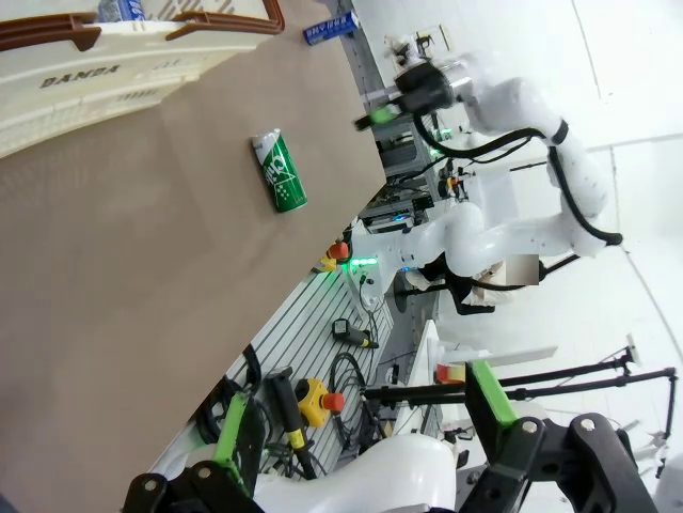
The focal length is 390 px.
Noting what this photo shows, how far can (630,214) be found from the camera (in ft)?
10.79

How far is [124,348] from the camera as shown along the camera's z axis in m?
0.36

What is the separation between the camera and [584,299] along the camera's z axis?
2870 mm

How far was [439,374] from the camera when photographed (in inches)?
51.60

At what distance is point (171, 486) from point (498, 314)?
350.6 cm

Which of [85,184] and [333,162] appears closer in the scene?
[85,184]

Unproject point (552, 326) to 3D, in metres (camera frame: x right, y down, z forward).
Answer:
(1.770, 0.497, 2.790)

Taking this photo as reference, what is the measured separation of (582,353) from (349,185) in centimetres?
237.7

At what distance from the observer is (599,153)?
3235 millimetres

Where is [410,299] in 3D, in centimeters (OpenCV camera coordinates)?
(66.4, 30.3, 335.3)

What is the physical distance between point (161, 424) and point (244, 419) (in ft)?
1.07

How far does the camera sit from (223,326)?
51.1 centimetres

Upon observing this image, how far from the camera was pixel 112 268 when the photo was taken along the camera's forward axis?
1.171 feet

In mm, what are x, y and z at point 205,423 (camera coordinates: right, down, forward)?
(-205, 251, 556)

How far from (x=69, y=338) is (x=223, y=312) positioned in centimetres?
23.9

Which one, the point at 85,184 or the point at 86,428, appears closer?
the point at 86,428

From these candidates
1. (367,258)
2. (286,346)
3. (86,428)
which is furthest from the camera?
(367,258)

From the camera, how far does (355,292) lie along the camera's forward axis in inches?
45.33

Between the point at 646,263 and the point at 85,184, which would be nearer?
the point at 85,184

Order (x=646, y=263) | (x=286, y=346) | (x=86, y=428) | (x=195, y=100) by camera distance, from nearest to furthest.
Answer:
1. (x=86, y=428)
2. (x=195, y=100)
3. (x=286, y=346)
4. (x=646, y=263)

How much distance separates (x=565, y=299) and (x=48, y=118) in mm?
3596

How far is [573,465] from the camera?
9.2cm

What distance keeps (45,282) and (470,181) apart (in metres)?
2.63
